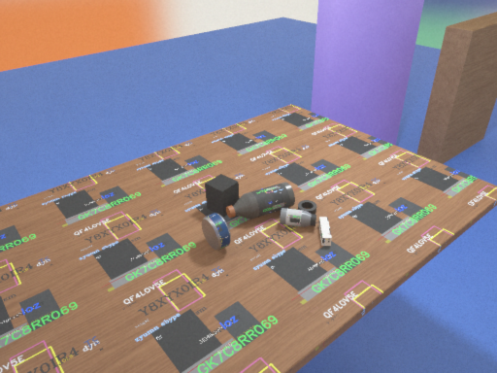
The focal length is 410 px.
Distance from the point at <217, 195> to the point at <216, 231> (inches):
6.2
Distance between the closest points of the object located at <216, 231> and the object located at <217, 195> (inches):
2.8
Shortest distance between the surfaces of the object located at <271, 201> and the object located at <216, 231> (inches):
2.0
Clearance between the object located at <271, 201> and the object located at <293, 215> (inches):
0.4
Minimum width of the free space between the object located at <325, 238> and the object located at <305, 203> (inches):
1.5
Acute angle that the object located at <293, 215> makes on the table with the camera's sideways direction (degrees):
13
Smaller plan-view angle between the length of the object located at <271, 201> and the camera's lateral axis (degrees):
26
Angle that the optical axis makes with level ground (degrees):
33
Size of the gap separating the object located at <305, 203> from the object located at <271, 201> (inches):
0.4
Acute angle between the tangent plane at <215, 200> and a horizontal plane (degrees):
90
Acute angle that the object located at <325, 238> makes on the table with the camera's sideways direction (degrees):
87
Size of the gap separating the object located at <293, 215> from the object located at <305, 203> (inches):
0.7
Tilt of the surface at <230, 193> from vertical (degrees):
1
